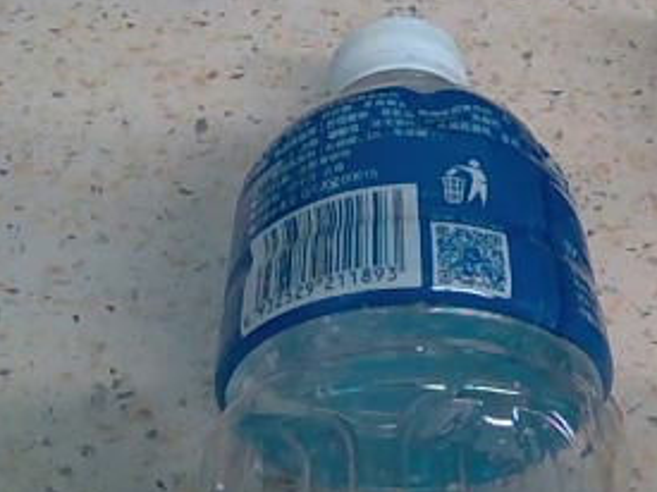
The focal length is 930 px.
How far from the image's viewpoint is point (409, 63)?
185mm

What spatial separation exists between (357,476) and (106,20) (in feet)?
0.517

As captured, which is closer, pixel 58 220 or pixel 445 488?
pixel 445 488

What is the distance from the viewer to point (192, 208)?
220 mm

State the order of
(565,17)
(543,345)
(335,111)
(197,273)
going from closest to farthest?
1. (543,345)
2. (335,111)
3. (197,273)
4. (565,17)

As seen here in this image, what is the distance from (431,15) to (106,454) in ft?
0.520

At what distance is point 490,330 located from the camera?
13.0 centimetres

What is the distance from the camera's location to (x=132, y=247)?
212 millimetres

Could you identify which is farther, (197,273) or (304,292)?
(197,273)

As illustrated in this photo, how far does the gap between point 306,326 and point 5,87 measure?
0.478 feet

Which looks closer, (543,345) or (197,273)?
(543,345)

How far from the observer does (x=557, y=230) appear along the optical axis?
0.473 feet

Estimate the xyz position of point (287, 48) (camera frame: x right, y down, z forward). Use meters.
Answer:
(-0.011, -0.055, 0.259)

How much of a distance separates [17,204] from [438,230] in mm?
121

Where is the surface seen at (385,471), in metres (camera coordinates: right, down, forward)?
(0.010, 0.039, 0.160)

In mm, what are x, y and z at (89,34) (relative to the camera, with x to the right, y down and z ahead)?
(-65, -58, 258)

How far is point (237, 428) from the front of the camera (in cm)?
15.3

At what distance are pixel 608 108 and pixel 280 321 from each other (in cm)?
14.9

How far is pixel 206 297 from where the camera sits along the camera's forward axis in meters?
0.204

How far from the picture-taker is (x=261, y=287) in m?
0.141

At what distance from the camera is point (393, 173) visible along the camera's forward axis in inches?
5.60

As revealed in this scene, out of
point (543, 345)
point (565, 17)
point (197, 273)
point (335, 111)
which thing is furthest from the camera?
point (565, 17)

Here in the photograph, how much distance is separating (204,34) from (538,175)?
0.138 m
